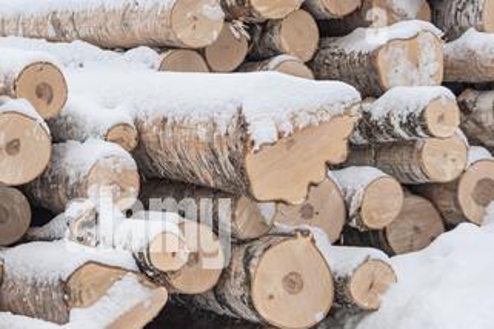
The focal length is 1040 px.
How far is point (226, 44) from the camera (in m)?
6.086
